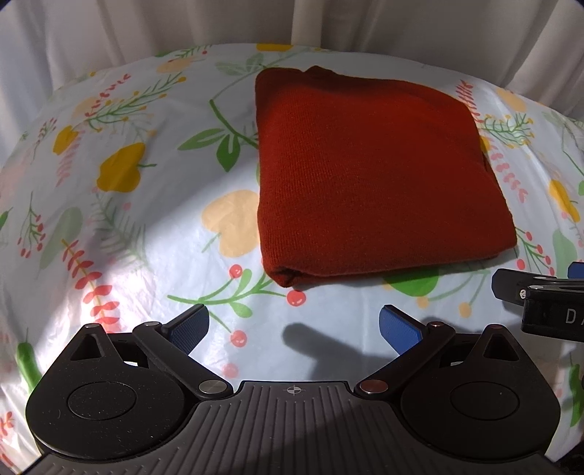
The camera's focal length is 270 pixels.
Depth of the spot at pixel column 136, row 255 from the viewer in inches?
8.7 inches from the camera.

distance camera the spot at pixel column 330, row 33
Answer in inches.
Looks like 15.5 inches.

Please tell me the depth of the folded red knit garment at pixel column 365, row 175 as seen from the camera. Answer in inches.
The depth is 7.4 inches.

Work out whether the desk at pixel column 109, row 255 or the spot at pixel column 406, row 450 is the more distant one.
The desk at pixel column 109, row 255, by depth.

